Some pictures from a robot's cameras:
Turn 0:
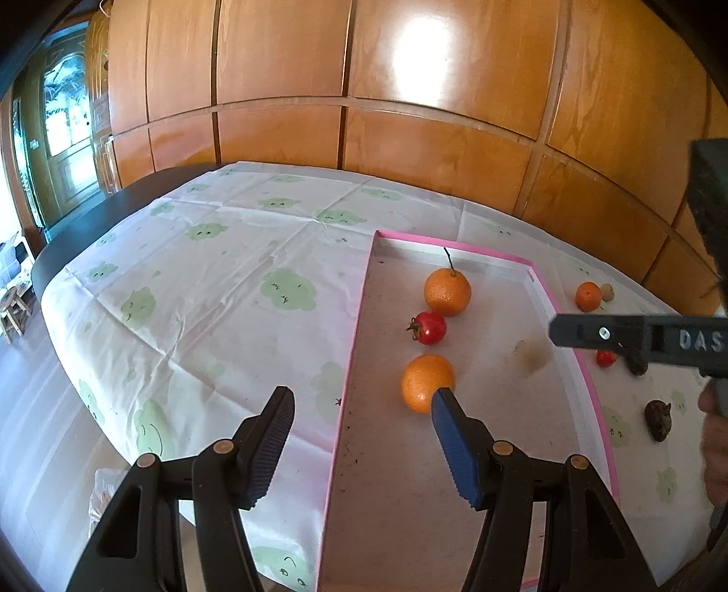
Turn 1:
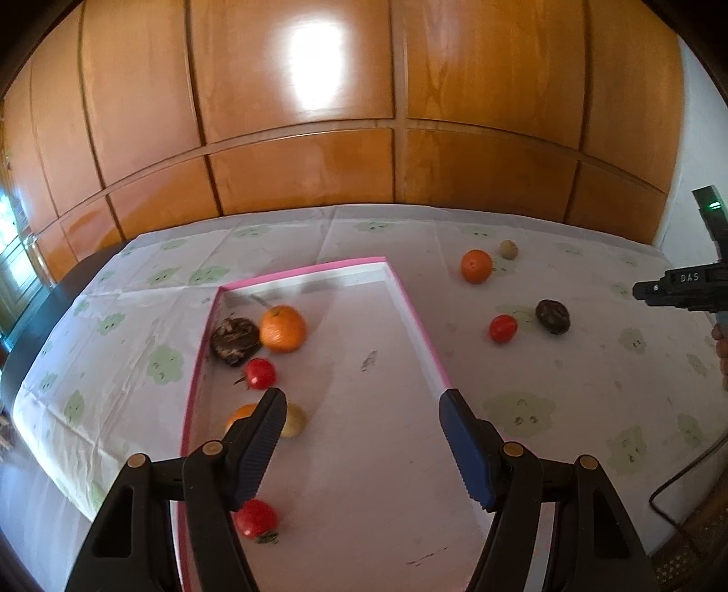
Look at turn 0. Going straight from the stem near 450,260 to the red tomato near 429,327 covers 0.12 m.
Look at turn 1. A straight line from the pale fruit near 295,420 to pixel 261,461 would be 0.10 m long.
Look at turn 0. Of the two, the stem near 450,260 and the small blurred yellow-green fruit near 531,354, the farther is the stem.
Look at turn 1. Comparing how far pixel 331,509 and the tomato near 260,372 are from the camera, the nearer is pixel 331,509.
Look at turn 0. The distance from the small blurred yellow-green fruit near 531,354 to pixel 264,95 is 0.69 m.
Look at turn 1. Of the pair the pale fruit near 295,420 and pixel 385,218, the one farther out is pixel 385,218.
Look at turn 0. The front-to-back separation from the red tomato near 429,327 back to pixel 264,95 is 0.26 m.
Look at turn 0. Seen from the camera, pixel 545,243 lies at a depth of 0.39 m.
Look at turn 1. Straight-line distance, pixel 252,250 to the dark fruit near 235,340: 0.20 m.
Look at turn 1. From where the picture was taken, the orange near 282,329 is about 0.22 m away.
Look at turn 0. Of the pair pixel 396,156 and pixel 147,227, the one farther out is pixel 396,156.
